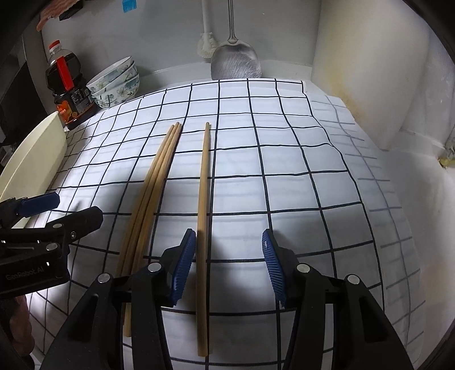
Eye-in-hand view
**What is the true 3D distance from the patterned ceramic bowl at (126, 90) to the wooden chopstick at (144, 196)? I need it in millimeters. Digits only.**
269

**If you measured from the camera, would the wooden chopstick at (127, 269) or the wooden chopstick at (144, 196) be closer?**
wooden chopstick at (127, 269)

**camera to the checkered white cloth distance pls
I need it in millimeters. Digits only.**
165

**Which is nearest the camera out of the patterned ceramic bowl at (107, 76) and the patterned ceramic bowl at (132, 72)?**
patterned ceramic bowl at (107, 76)

